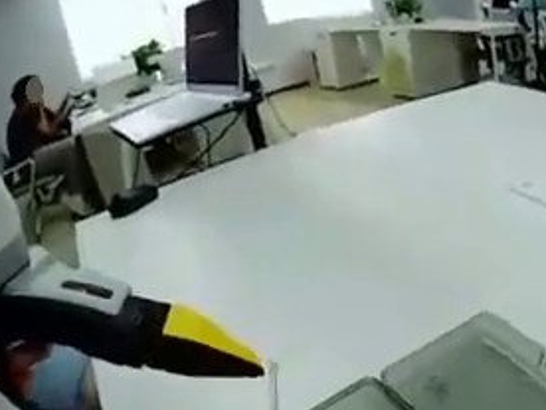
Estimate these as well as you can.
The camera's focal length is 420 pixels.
How far does point x=218, y=274 lie from the point of view of this shot, in centimeters?
49.3
How far back from the lens is point x=131, y=201, in centimeters?
73.7
Tell me the distance from the camera to point x=465, y=74. I need it in centimeters.
429.0
From where this photo was taken, how far away is the white table at x=422, y=234, in centimeters?
48.0
Point x=214, y=76 — depth, in centimeters?
98.2
Compare the depth of point x=444, y=387 and point x=8, y=199. Which is farther?
point x=444, y=387
What's the camera depth reading for point x=319, y=339, in centimeters?
36.0
how far away is the white table at x=422, y=234 from point x=319, y=339
I need it in centimeters.
20.2
